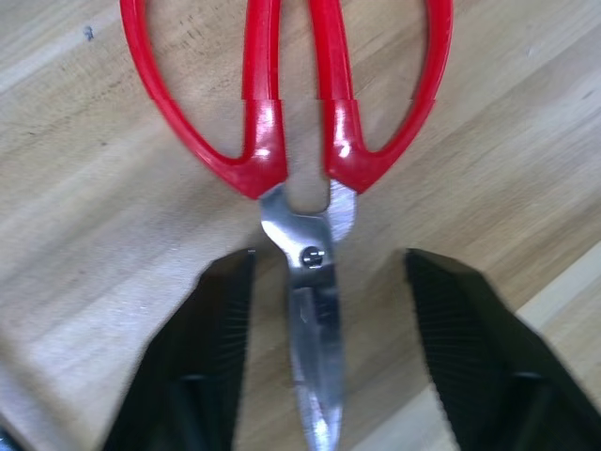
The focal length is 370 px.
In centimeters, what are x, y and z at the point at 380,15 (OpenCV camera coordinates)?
(2.2, -5.9, 10.3)

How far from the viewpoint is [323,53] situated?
0.10m

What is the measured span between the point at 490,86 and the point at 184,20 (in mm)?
88

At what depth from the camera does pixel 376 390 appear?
0.11 meters

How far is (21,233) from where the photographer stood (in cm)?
9.4

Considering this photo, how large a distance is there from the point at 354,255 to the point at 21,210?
88 mm

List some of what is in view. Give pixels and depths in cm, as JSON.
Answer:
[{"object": "red-handled steel scissors", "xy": [311, 239], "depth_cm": 10.0}]

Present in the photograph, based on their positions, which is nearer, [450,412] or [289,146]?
[450,412]

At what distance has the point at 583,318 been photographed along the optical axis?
11.8 centimetres

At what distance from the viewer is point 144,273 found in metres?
0.10

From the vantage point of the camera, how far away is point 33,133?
0.09 metres

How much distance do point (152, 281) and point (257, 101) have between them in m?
0.06

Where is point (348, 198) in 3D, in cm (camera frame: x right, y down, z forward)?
(1.3, -0.8, 10.2)

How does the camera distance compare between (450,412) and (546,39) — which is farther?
(546,39)

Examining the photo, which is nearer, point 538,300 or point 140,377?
point 140,377

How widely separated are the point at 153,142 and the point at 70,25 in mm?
34

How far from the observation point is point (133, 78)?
0.10 metres

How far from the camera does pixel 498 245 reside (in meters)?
0.11
